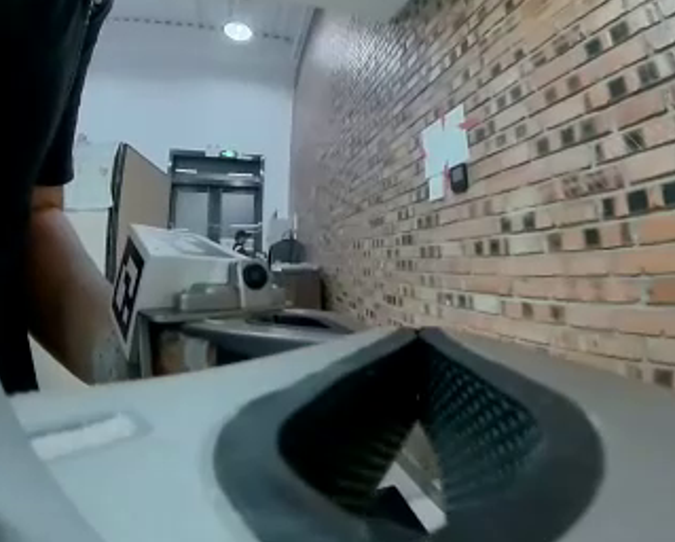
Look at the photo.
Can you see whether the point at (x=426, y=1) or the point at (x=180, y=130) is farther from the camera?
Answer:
The point at (x=180, y=130).
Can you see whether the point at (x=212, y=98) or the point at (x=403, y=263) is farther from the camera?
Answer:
The point at (x=212, y=98).
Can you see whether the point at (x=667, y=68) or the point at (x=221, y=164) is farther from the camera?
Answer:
The point at (x=221, y=164).
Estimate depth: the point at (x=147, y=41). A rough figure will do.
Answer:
Roughly 16 feet.
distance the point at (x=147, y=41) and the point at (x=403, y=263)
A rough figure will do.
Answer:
Roughly 21 feet.
